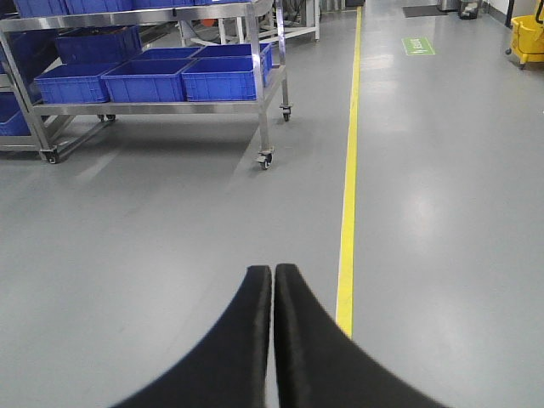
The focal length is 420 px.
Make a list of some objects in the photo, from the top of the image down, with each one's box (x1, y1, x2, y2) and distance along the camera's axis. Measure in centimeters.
- metal shelf cart: [0, 0, 292, 169], 278.4 cm
- yellow mop bucket: [506, 0, 544, 69], 341.6 cm
- blue plastic crate: [55, 26, 142, 64], 266.4 cm
- blue plastic crate: [192, 43, 273, 85], 267.6 cm
- blue plastic crate: [133, 47, 201, 60], 279.4 cm
- blue plastic crate: [182, 57, 256, 101], 222.5 cm
- blue plastic crate: [103, 59, 194, 102], 233.1 cm
- blue plastic crate: [36, 64, 116, 104], 244.2 cm
- blue plastic crate: [0, 93, 31, 137], 269.0 cm

